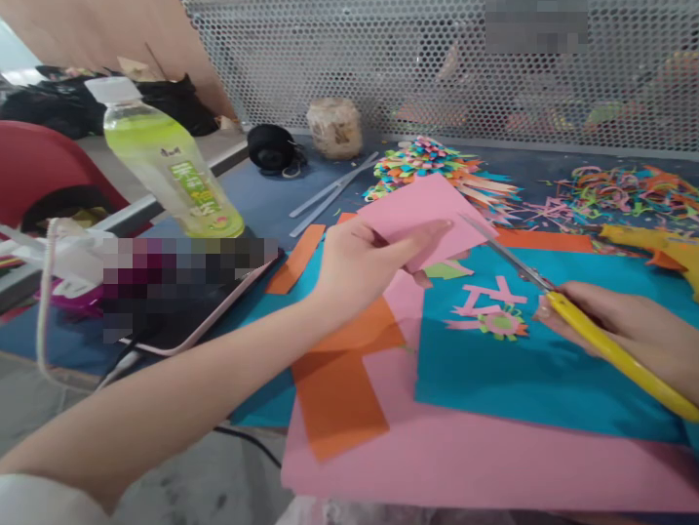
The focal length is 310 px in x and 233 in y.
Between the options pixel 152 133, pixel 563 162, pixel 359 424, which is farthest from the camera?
pixel 563 162

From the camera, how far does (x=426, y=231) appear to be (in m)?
0.206

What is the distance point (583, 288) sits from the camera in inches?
8.21

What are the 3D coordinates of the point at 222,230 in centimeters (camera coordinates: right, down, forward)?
(-14.5, -5.1, 36.7)

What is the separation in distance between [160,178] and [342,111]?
0.302 meters

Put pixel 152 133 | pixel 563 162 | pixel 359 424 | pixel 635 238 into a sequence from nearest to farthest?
pixel 359 424, pixel 152 133, pixel 635 238, pixel 563 162

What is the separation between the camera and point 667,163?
1.411 feet

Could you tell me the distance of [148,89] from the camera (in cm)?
246.0

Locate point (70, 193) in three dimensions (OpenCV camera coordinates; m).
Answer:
(-0.799, -0.271, 0.946)

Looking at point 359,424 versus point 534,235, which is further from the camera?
point 534,235

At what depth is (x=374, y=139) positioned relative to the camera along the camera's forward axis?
1.856 ft

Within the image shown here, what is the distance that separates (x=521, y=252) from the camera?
32.2cm

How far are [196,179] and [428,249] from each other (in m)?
0.248

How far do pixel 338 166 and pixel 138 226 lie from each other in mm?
336

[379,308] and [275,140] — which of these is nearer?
[379,308]

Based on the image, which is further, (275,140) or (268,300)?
(275,140)

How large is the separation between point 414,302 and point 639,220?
13.10 inches

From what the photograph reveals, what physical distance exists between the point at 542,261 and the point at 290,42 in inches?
25.09

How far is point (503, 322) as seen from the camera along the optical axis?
0.262 meters

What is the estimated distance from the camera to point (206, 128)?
2.847m

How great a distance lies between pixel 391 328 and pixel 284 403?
0.344 ft

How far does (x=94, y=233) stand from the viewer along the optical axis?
305 mm

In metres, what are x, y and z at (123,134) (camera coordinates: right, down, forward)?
(-0.185, -0.140, 0.257)
